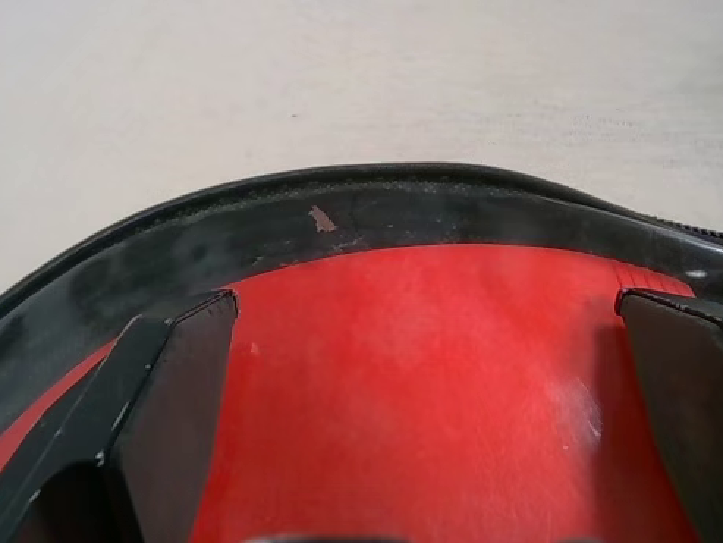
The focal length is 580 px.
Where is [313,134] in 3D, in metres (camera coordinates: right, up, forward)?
(-0.014, 0.040, 0.168)

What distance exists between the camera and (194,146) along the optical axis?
0.554 ft

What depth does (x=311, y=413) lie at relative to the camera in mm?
105

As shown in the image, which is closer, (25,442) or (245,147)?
(25,442)

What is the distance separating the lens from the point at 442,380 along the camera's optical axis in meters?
0.104

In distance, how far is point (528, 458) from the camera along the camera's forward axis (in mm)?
94

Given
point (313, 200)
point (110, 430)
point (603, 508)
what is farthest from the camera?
point (313, 200)

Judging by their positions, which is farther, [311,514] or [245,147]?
[245,147]

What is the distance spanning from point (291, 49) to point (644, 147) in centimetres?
11.8

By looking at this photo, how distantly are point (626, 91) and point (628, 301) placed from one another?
0.088 metres

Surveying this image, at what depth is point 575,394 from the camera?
0.099 m

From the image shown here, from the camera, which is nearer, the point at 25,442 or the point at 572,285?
the point at 25,442

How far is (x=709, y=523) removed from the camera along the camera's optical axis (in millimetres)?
75

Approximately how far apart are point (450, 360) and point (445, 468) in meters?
0.020

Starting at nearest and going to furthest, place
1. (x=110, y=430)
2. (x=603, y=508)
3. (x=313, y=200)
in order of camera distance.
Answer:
(x=110, y=430), (x=603, y=508), (x=313, y=200)

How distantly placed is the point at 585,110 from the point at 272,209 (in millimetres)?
93

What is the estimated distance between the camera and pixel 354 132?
16.6 centimetres

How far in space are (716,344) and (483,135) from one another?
0.098 meters

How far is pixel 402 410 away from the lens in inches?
4.02

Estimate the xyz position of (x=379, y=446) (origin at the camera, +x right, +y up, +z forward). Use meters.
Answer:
(0.003, -0.030, 0.099)

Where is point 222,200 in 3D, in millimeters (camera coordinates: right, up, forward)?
(-33, 17, 139)

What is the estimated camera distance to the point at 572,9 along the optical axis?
19.3 centimetres

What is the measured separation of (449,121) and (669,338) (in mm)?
96
